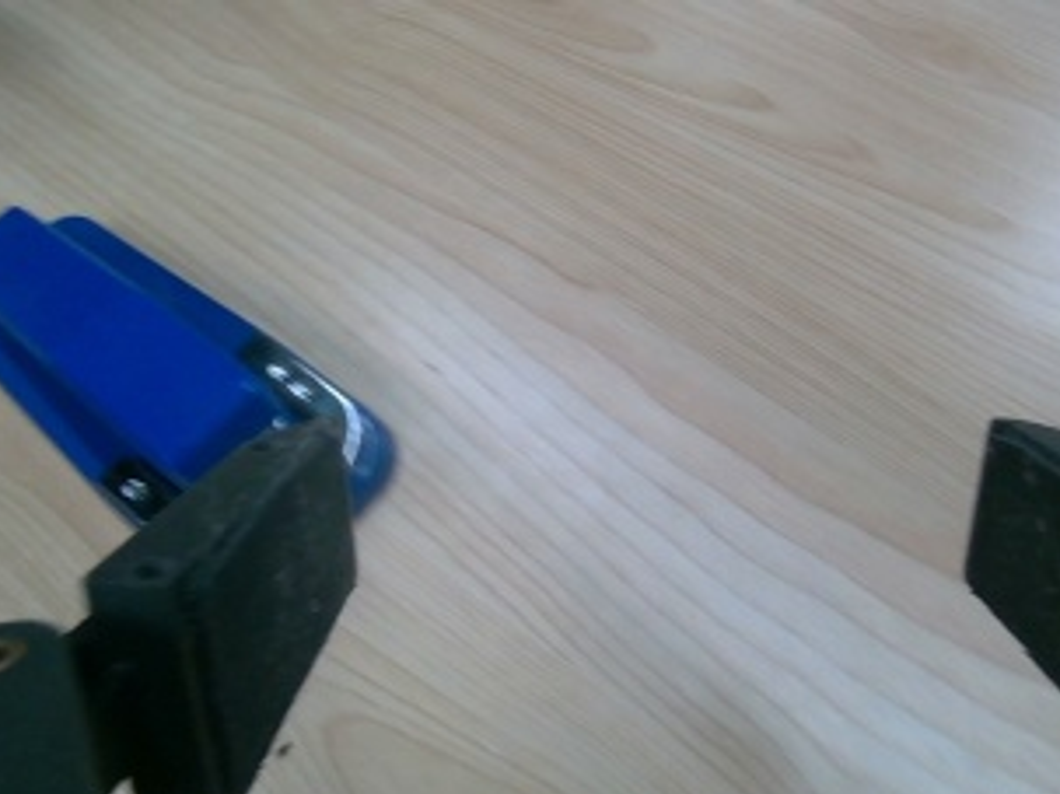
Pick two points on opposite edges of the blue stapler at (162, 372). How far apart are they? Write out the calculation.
Real size ≈ 5.4 cm
Edges: (88, 477), (212, 303)
Apparent size = √((212 − 88)² + (477 − 303)²) = 214 px
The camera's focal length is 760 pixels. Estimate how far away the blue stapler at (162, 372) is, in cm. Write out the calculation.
Depth = focal length × real size ÷ apparent size = 760 × 5.4 ÷ 214 = 19.2 cm
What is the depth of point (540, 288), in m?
0.22
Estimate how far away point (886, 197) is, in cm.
23.3
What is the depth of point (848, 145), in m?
0.24
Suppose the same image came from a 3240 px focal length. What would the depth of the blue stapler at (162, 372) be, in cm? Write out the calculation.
Depth = focal length × real size ÷ apparent size = 3240 × 5.4 ÷ 214 = 81.8 cm
